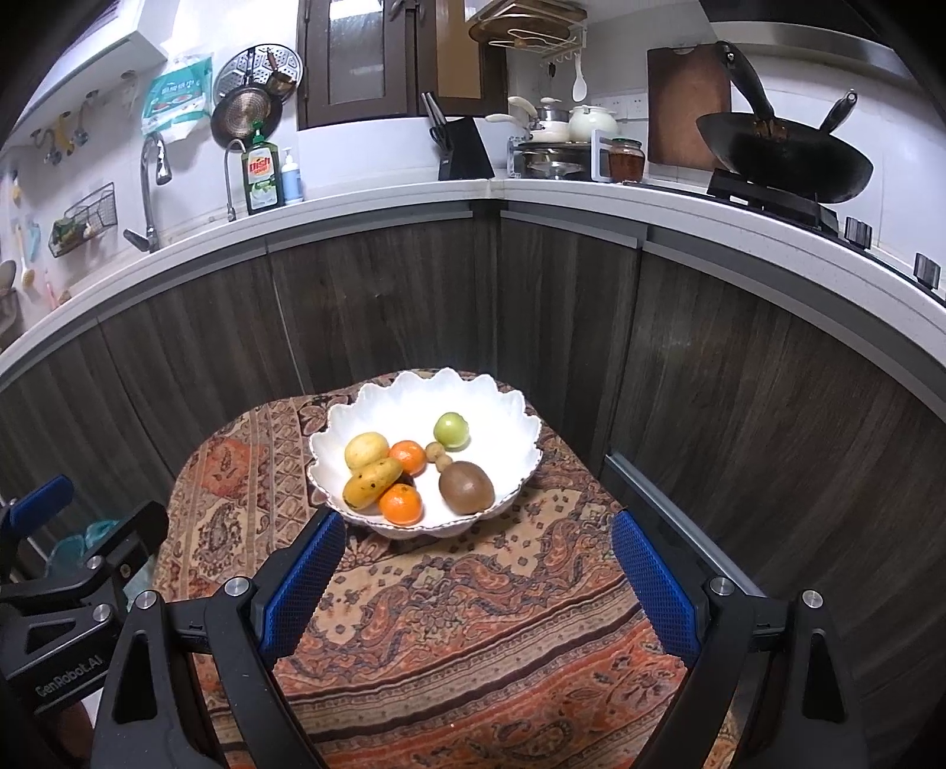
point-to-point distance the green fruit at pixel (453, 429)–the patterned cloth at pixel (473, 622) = 24.3 centimeters.
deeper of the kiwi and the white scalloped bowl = The white scalloped bowl.
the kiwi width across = 5.3 centimeters.
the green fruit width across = 4.7 centimeters.
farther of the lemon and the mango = The lemon.
